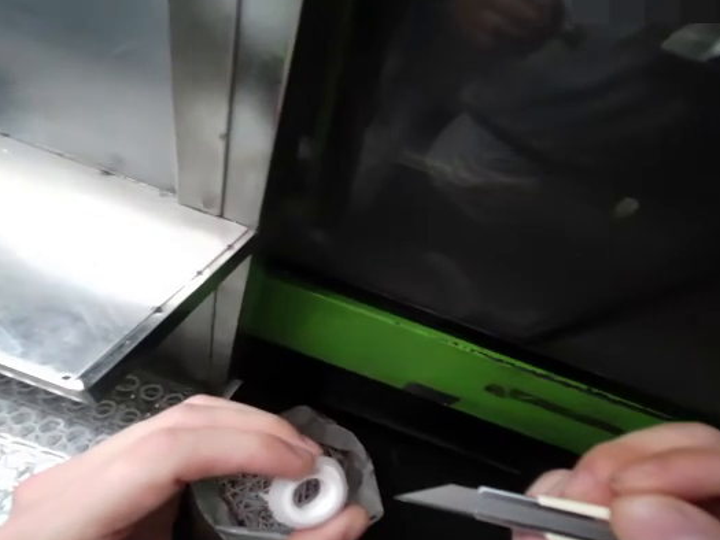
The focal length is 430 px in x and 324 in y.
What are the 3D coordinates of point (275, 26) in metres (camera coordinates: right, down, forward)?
(-0.032, -0.118, 0.178)

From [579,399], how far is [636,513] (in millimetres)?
526

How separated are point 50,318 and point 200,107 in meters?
0.14

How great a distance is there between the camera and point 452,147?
72.6cm

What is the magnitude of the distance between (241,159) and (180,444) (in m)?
0.19

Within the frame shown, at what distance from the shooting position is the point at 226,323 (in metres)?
0.38

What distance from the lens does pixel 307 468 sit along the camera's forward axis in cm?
11.7

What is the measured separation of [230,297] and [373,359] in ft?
1.10

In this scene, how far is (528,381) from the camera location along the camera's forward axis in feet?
1.79

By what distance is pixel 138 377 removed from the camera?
1.698 ft

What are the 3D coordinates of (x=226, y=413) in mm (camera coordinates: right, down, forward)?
(-43, 60, 127)

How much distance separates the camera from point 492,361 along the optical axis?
53.5 cm

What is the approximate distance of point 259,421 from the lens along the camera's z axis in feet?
0.42

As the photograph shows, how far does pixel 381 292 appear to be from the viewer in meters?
0.51

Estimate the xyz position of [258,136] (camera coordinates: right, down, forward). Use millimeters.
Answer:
(-49, -83, 217)

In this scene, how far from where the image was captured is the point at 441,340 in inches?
20.86
